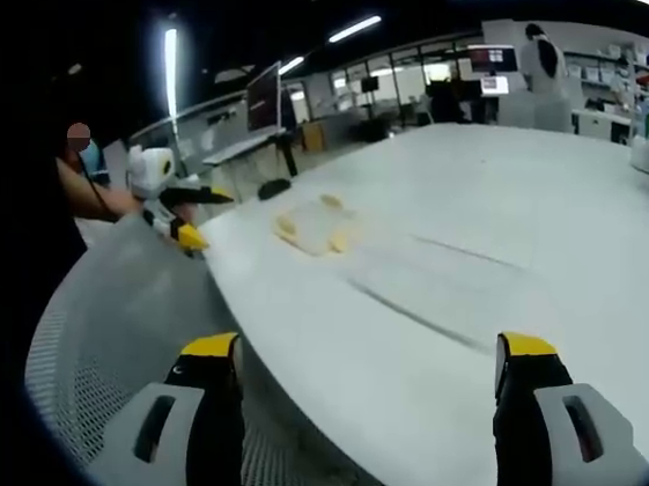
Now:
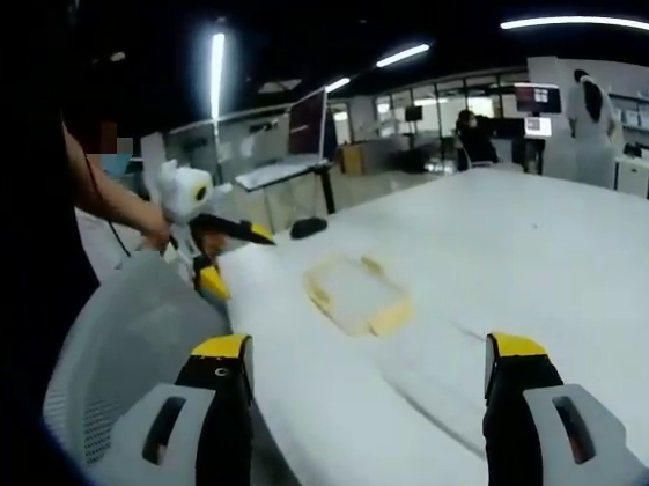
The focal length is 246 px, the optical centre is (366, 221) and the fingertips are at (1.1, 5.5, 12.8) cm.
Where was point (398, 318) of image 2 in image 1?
[358, 237]
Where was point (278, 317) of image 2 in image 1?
[250, 256]
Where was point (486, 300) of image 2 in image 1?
[440, 217]
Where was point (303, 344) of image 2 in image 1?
[274, 270]
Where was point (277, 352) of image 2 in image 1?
[251, 281]
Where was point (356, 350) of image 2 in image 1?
[322, 266]
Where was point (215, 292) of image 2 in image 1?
[194, 243]
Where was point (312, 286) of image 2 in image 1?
[279, 224]
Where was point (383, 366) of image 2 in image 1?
[347, 274]
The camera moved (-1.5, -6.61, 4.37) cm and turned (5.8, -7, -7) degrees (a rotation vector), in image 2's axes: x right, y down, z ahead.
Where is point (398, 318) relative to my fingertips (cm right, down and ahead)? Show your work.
Match in image 1: (358, 237)
Lens distortion: too large to triangulate
Depth ≈ 29.2 cm
Right of the camera ≈ 4.0 cm
Down from the camera ≈ 12.3 cm
From the fingertips = (right, down, depth) - fingertips = (4.0, 12.3, 29.2) - (1.1, 5.5, 12.8) = (2.9, 6.8, 16.4) cm
Between the fingers? no
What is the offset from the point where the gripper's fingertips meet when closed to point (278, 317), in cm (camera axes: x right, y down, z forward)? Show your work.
Match in image 1: (250, 256)
Lens distortion: too large to triangulate
Depth ≈ 31.7 cm
Right of the camera ≈ -12.7 cm
Down from the camera ≈ 13.8 cm
From the fingertips = (right, down, depth) - fingertips = (-12.7, 13.8, 31.7) - (1.1, 5.5, 12.8) = (-13.8, 8.3, 18.9) cm
Between the fingers? no
